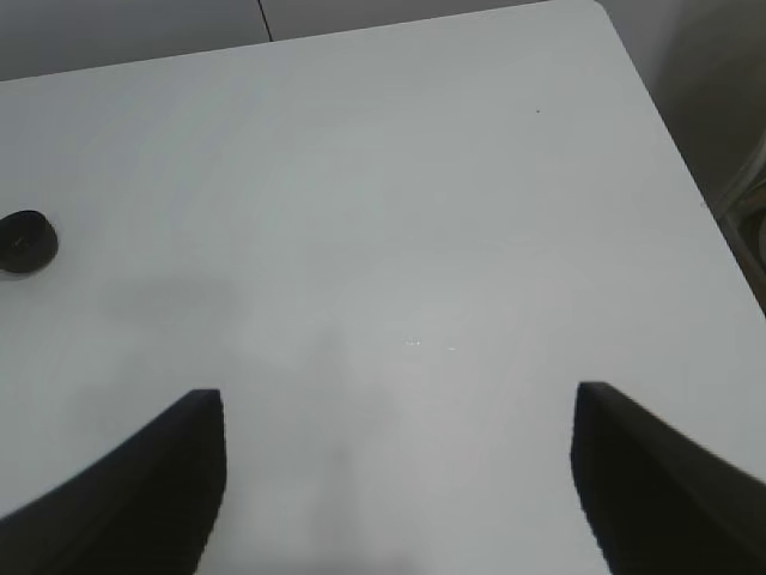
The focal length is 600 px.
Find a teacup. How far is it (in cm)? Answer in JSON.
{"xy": [24, 240], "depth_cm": 44.5}
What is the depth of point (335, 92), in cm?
53.8
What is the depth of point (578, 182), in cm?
45.9
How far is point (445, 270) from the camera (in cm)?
42.0
